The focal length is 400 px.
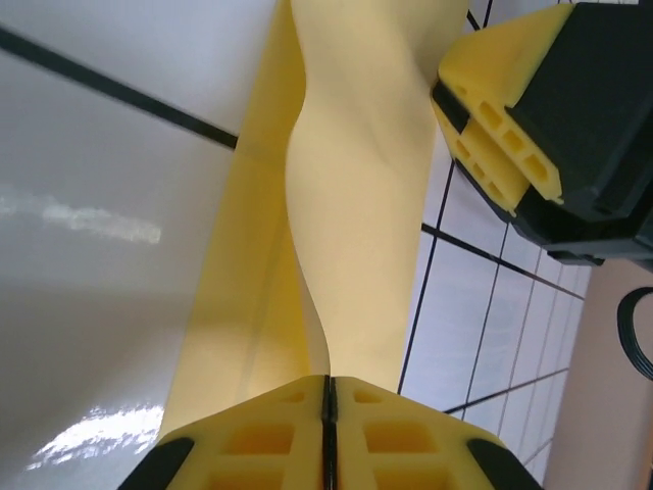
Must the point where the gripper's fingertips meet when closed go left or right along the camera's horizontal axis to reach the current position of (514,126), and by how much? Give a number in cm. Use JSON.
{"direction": "right", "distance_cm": 5.9}

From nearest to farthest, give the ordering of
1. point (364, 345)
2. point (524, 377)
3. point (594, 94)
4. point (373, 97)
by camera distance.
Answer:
point (594, 94), point (373, 97), point (364, 345), point (524, 377)

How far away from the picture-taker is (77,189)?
0.261 ft

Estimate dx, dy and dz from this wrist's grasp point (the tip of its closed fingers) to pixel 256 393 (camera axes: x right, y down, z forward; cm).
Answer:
(-2.3, 1.1, 3.2)

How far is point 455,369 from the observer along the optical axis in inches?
9.71

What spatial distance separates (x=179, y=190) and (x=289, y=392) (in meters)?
0.053

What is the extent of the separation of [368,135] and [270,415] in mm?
103

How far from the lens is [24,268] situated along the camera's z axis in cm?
7.5

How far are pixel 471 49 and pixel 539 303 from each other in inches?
12.02

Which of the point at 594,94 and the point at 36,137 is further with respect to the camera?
the point at 594,94

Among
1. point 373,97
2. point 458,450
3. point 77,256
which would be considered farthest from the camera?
point 373,97

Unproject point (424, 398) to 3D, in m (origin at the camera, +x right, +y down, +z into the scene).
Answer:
(0.055, 0.083, 0.220)

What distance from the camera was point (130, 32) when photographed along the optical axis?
0.082 metres

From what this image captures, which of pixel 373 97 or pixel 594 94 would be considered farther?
pixel 373 97

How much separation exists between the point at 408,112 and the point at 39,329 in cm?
14.1

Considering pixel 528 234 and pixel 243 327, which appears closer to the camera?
pixel 243 327

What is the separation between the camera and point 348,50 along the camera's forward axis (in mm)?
130

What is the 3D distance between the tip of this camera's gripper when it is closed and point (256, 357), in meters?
0.037

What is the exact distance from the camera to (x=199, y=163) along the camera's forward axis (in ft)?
0.323

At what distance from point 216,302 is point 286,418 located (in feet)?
0.153

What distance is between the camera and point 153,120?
0.088 m

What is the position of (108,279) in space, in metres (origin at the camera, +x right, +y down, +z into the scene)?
(-0.047, 0.007, 0.087)

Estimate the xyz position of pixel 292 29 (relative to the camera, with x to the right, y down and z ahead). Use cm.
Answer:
(-0.9, -6.1, 11.2)

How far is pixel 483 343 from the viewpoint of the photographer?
27.6 cm

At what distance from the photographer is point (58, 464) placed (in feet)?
0.281

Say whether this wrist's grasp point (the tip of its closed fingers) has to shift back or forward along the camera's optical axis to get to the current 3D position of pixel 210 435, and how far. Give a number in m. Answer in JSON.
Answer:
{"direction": "back", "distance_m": 0.029}

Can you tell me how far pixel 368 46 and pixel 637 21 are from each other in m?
0.077
